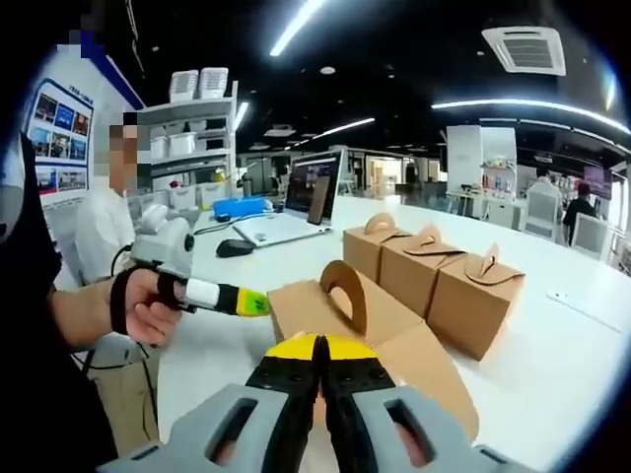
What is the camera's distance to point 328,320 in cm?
13.4

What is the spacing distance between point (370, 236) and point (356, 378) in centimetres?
27.8

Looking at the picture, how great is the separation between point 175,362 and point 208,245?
45.8cm

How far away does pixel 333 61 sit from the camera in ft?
7.174

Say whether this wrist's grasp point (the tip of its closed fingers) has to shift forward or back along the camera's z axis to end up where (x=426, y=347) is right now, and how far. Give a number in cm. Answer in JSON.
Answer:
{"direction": "back", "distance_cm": 2.2}

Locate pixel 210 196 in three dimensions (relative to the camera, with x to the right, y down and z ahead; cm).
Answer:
(-111.6, -42.1, 187.2)

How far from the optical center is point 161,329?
15.8 centimetres

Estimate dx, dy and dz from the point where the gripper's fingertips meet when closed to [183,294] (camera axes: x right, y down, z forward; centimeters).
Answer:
(-13.5, -0.4, 2.7)

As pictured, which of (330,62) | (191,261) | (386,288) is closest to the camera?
(191,261)

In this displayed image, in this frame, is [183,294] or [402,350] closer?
[402,350]

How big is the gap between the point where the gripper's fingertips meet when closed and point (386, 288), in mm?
186

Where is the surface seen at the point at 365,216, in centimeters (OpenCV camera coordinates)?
(19.8, -9.6, 89.7)

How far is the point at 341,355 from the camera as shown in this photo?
84 millimetres

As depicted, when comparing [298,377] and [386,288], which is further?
[386,288]

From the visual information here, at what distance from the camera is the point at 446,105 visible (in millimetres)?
2915

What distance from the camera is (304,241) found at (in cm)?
57.8

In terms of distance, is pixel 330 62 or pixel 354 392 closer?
pixel 354 392

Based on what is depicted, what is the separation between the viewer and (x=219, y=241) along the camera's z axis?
1.989ft

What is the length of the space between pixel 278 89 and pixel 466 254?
4078 mm

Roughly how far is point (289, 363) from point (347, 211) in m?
0.961

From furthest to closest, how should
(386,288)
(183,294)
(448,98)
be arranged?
(448,98), (386,288), (183,294)

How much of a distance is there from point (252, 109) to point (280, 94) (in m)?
0.940

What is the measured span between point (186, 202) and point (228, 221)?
1.293 meters

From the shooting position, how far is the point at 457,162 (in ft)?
13.420

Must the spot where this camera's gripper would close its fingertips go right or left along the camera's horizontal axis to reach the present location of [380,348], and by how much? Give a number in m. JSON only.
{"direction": "right", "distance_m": 0.024}

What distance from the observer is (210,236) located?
674 millimetres

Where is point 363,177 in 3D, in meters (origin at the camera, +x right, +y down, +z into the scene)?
(1.116, -1.565, 5.169)
